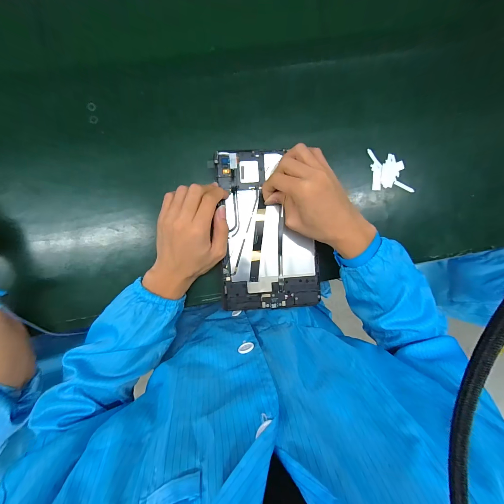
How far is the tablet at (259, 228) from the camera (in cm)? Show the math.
Opposite edges: (262, 151), (272, 308)
True size ≈ 24.3 cm
Apparent size = √((272 − 262)² + (308 − 151)²) = 157 px
Focal length ≈ 240 px
Distance from the camera = focal length × true size ÷ apparent size = 240 × 24.3 ÷ 157 = 37.1 cm
